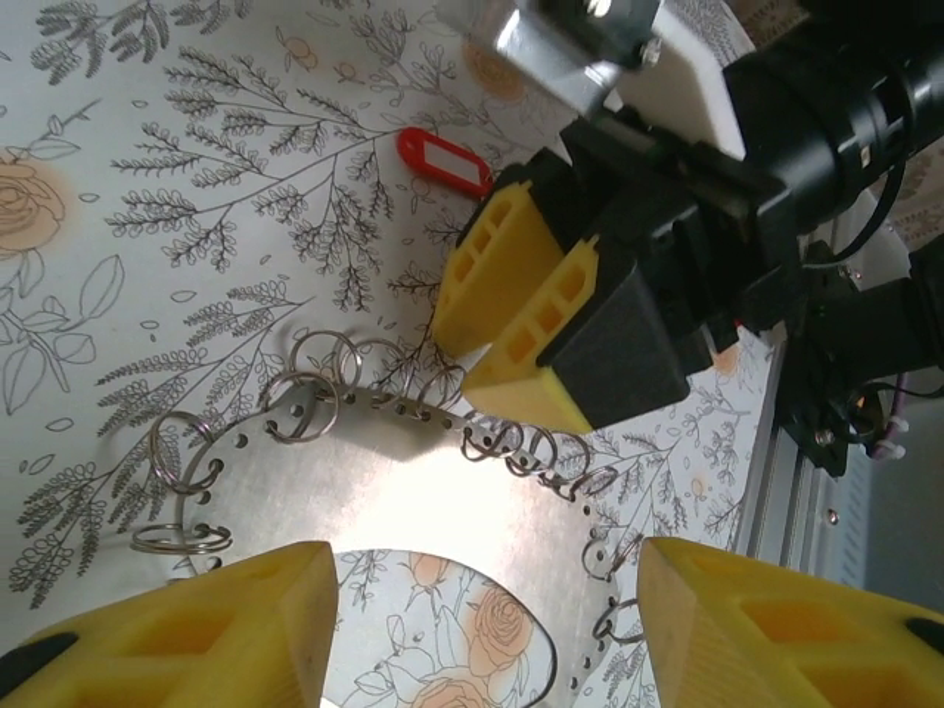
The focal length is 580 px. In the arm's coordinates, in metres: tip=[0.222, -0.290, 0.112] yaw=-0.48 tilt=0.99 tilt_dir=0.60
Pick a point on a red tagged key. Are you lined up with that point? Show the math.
Red tagged key: pixel (444, 161)
Going straight down, the gripper lands at: (293, 575)
Gap right in the picture: about 0.045 m
Gap up in the picture: about 0.167 m
Picture right, in the arm's axes = (cos(yaw), sin(yaw)) = (cos(-0.48), sin(-0.48)) = (0.887, -0.462)
Picture up, in the arm's axes = (-sin(yaw), cos(yaw)) = (0.462, 0.887)
Move = gap right * picture right + gap up * picture up = 0.045 * (0.887, -0.462) + 0.167 * (0.462, 0.887) = (0.117, 0.127) m
New position = tip + move = (0.222, -0.290) + (0.117, 0.127) = (0.339, -0.163) m
Distance to move = sqrt(0.117^2 + 0.127^2) = 0.173 m
Lined up (within 0.02 m)? 0.173 >= 0.02, so no
